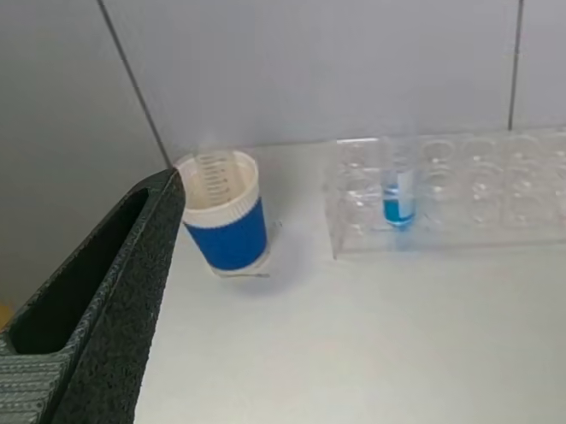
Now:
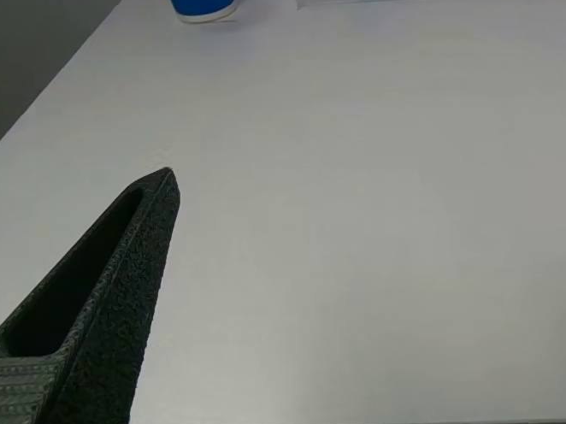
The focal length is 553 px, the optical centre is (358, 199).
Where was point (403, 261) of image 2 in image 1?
out of view
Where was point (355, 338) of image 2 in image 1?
out of view
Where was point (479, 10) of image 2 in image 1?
[526, 286]
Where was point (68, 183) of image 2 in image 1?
out of view
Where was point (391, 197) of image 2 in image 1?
out of view
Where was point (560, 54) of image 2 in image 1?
out of view
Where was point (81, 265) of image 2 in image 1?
on the gripper
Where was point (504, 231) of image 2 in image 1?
out of view
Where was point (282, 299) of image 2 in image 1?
out of view
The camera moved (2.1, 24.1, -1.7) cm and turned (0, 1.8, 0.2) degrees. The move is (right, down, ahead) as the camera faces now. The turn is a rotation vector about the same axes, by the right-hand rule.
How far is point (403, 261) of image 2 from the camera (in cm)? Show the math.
Same point in image 1: out of view, so can't triangulate
Depth by eye ≈ 27.8 cm
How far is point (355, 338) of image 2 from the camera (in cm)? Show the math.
Same point in image 1: out of view, so can't triangulate
Depth by eye ≈ 24.8 cm
